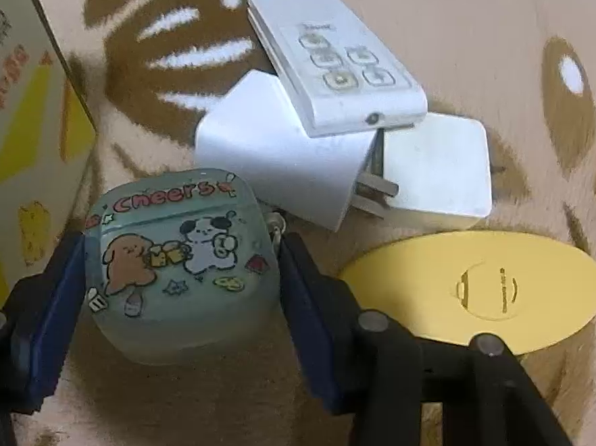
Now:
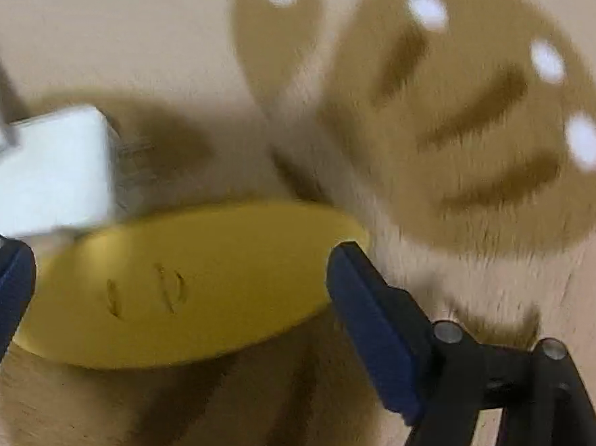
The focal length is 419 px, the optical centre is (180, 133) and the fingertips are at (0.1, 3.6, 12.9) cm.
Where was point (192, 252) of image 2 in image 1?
[527, 267]
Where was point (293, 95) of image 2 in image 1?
[579, 167]
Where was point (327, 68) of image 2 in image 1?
out of view
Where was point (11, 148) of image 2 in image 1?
[410, 126]
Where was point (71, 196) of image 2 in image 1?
[464, 190]
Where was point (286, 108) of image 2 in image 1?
[575, 175]
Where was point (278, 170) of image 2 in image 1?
[568, 221]
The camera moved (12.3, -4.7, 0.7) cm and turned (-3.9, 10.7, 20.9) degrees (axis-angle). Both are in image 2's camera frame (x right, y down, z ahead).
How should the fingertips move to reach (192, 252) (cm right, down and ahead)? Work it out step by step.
Same point in image 1: (527, 267)
Lens distortion: too large to triangulate
Estimated depth ~ 14.5 cm
Right of the camera ~ 0.4 cm
Down from the camera ~ 4.3 cm
Offset = (right, down, depth) - fingertips = (0.4, 4.3, 14.5) - (0.1, 3.6, 12.9) = (0.3, 0.7, 1.6) cm
Between the fingers? maybe
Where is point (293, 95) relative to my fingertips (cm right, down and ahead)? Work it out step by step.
Same point in image 1: (579, 167)
Lens distortion: too large to triangulate
Estimated depth ~ 16.7 cm
Right of the camera = (x - centre x) * depth / focal length = (293 - 180) * 16.7 / 419 = 4.5 cm
Down from the camera = (y - centre y) * depth / focal length = (95 - 133) * 16.7 / 419 = -1.5 cm
Offset = (right, down, depth) - fingertips = (4.5, -1.5, 16.7) - (0.1, 3.6, 12.9) = (4.4, -5.1, 3.8) cm
Between the fingers? no
